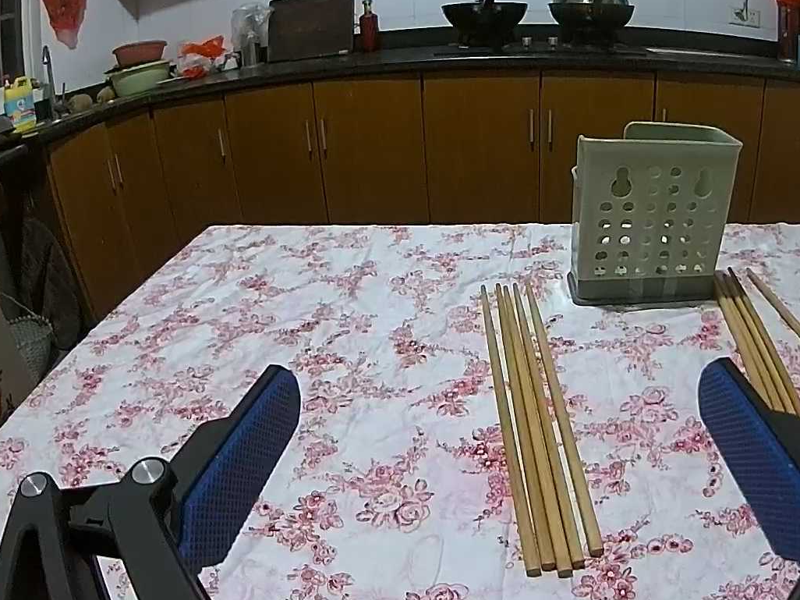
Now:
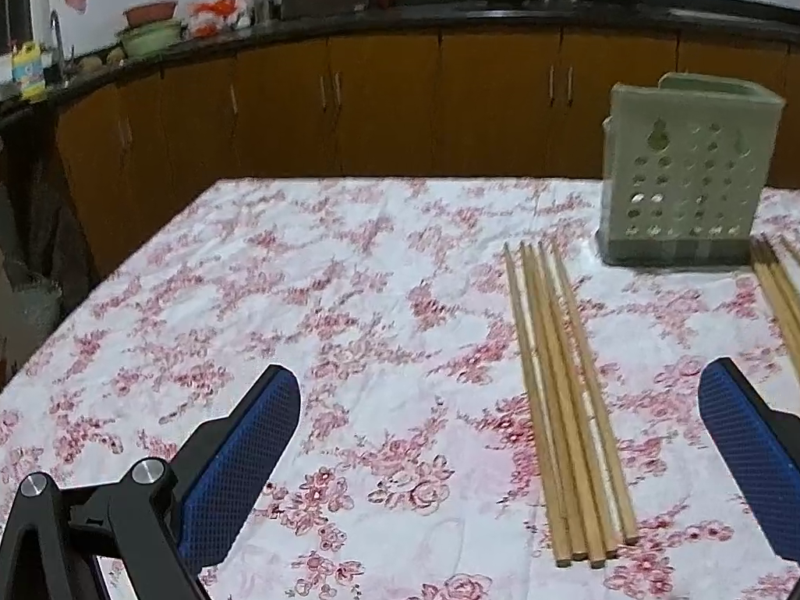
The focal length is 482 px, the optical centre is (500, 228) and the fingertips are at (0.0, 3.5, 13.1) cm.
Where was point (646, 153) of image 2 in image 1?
[610, 198]
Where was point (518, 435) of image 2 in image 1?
[492, 461]
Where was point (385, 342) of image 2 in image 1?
[370, 378]
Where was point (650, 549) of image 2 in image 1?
[614, 560]
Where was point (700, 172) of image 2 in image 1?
[662, 215]
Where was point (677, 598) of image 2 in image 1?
out of view
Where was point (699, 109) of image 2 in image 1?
[659, 155]
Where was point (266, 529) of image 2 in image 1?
[263, 545]
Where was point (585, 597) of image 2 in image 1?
out of view
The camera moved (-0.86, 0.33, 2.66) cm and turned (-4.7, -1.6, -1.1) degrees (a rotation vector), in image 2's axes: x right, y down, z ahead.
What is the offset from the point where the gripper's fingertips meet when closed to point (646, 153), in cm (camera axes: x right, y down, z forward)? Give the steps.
Match in image 1: (610, 198)
Lens distortion: too large to triangulate
Depth ≈ 32.9 cm
Right of the camera ≈ 10.4 cm
Down from the camera ≈ -5.3 cm
Offset = (right, down, depth) - fingertips = (10.4, -5.3, 32.9) - (0.0, 3.5, 13.1) = (10.4, -8.8, 19.8) cm
Between the fingers? no
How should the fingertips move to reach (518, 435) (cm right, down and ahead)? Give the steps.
Match in image 1: (492, 461)
Lens distortion: too large to triangulate
Depth ≈ 23.2 cm
Right of the camera ≈ 0.9 cm
Down from the camera ≈ 10.7 cm
Offset = (right, down, depth) - fingertips = (0.9, 10.7, 23.2) - (0.0, 3.5, 13.1) = (0.9, 7.2, 10.1) cm
Between the fingers? no
